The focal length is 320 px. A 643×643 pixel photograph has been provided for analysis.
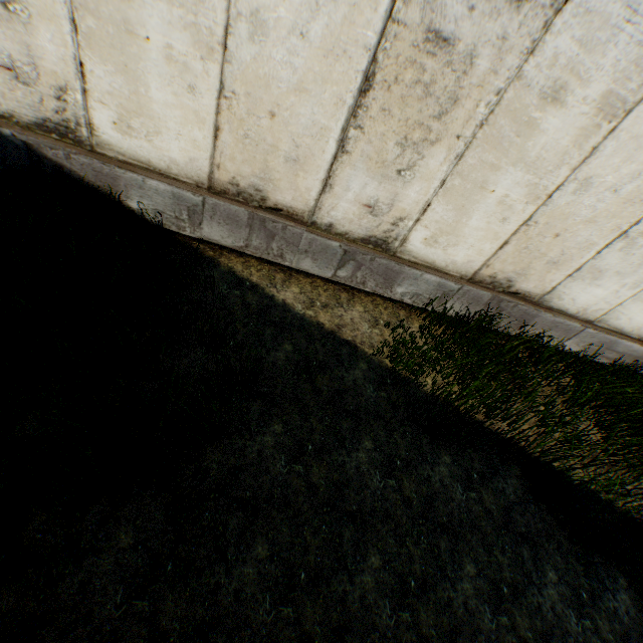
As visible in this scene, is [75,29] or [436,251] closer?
[75,29]

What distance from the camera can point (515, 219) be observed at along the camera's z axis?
3.92 meters

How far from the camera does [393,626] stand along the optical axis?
255 centimetres

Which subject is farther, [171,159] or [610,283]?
[610,283]

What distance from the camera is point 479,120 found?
3.14 meters

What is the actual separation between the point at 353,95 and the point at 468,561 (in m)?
4.55

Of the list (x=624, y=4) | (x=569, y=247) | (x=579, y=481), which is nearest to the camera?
(x=624, y=4)

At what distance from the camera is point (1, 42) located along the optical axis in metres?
2.82

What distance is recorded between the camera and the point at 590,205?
3.75 meters

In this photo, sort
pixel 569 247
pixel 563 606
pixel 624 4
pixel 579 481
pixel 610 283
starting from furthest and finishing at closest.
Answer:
pixel 610 283
pixel 569 247
pixel 579 481
pixel 563 606
pixel 624 4

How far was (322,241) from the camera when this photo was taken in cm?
421

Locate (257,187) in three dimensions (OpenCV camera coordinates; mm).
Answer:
(-739, -1555, 3727)

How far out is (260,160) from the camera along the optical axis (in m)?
3.50

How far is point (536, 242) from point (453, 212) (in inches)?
49.0

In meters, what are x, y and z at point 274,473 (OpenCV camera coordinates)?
(-0.43, 1.39, 2.93)

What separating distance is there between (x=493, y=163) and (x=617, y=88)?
3.53 feet

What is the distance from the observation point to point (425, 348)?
187 inches

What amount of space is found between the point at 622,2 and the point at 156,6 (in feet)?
12.1

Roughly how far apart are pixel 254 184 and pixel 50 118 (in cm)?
208

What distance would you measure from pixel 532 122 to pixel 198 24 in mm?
3170

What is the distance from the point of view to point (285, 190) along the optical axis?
3.74 m

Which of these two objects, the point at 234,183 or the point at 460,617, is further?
the point at 234,183

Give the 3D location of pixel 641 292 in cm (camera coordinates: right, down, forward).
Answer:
(470, -42, 473)
